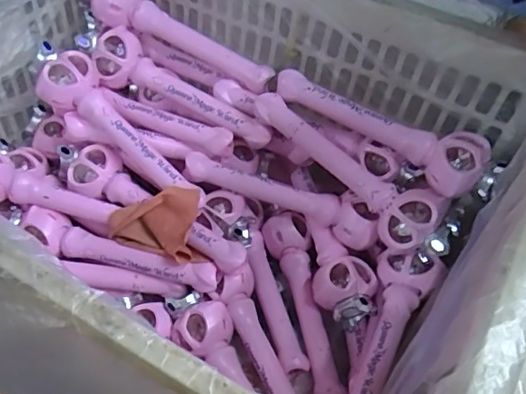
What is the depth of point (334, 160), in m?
0.768
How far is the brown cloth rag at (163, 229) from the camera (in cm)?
80.1
